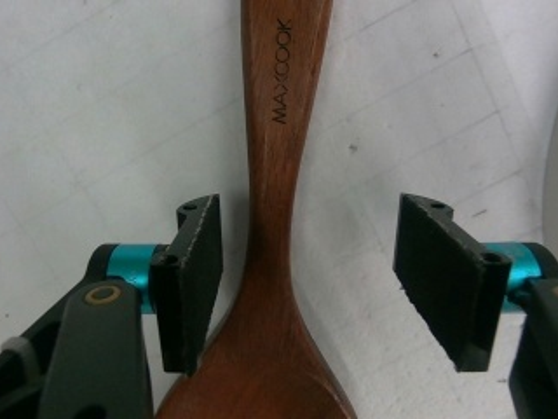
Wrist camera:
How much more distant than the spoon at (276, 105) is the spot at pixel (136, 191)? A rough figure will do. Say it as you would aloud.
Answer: twenty-four millimetres
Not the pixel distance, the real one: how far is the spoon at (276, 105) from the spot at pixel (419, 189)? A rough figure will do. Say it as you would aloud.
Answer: fifty-three millimetres
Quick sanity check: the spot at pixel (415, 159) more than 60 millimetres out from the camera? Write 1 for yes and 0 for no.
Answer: 1
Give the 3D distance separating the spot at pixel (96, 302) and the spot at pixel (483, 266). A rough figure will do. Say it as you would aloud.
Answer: sixty-four millimetres
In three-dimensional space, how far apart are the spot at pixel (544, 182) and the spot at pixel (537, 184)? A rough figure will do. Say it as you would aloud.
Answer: two millimetres
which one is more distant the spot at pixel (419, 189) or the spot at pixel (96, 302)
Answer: the spot at pixel (419, 189)
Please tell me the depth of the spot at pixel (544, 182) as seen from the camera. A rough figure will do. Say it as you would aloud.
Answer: one hundred thirteen millimetres
